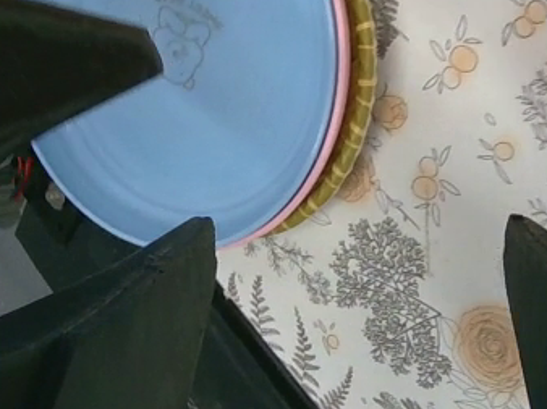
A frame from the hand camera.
Q: If I'm looking through this camera, how far away is the spot at (526, 62)?
A: ~24.3 centimeters
Q: Q: distance between the spot at (290, 235) and the spot at (526, 62)?
A: ~15.5 centimeters
Q: From the camera's point of view, is the spot at (0, 390) more than 4 centimeters away?
A: yes
Q: Which one is closer up, the spot at (290, 235) or the spot at (109, 251)?
A: the spot at (290, 235)
Q: Range to the spot at (512, 207)?
A: ~25.9 centimeters
Q: Is the spot at (161, 2) more than 19 centimeters from where the picture was taken?
A: yes
